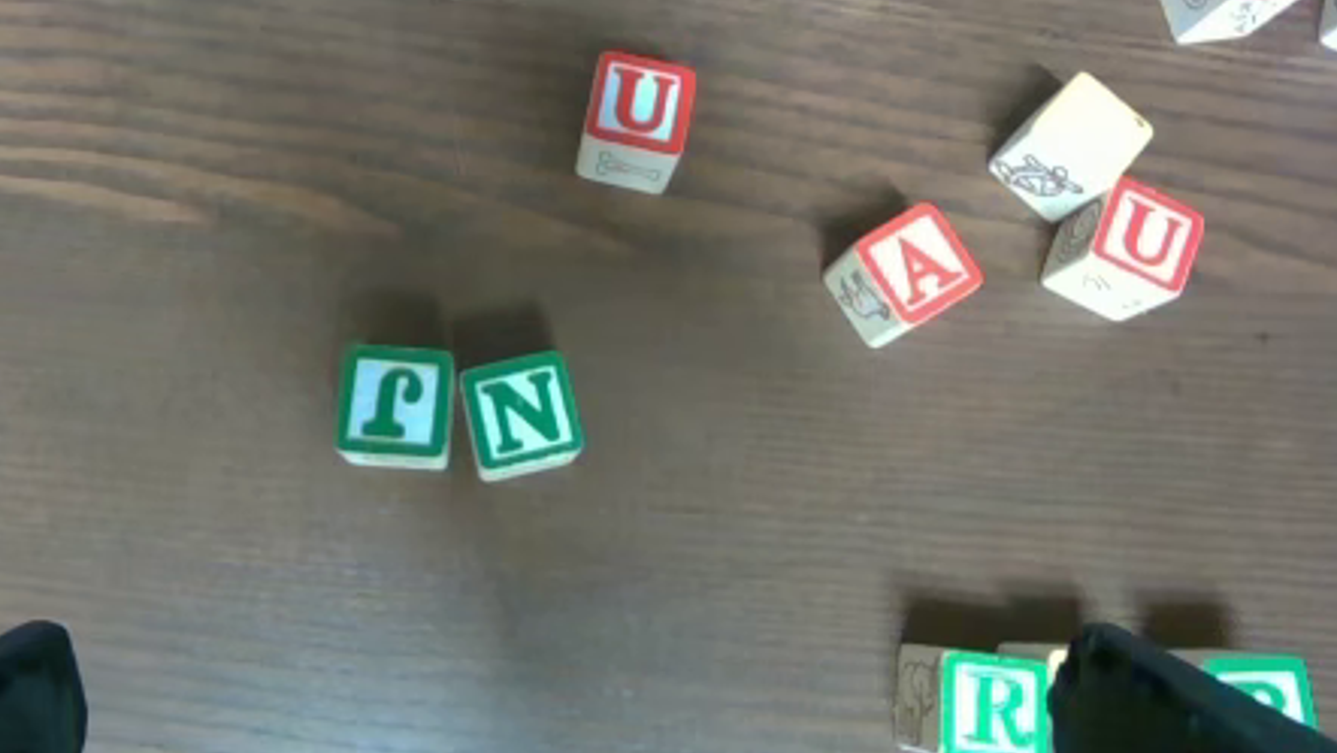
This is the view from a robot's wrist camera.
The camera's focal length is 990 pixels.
Q1. From this photo, how wide is the green-lettered cube located at x=400, y=379, in centimetres?
A1. 3.0cm

Q2. width of the red-lettered cube located at x=902, y=273, in centimetres?
A2. 4.0cm

Q3. How far back from the lens is the green-lettered cube located at x=400, y=379, in centimetres?
A3. 27.2cm

